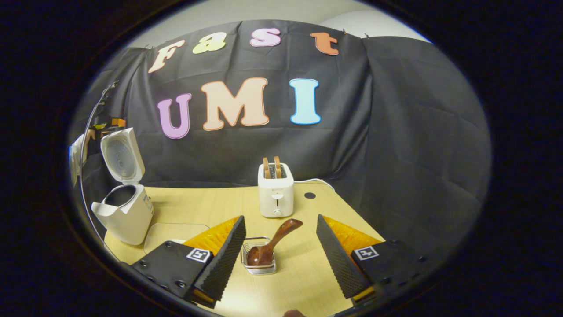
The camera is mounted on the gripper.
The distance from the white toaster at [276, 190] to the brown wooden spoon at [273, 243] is 21.8 centimeters.
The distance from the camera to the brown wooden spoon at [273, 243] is 26.4 centimeters.
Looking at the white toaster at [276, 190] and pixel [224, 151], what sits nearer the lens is the white toaster at [276, 190].
